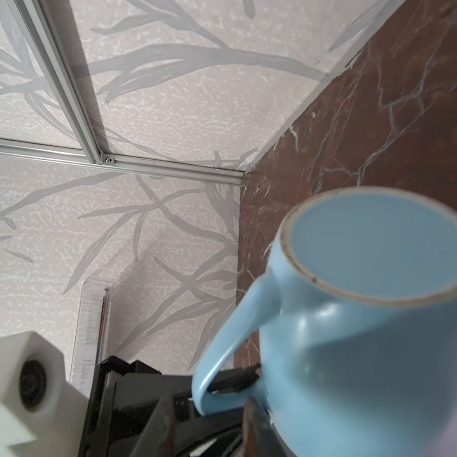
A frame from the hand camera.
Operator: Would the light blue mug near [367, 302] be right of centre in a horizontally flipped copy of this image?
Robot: no
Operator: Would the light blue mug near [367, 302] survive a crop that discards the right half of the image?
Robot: no
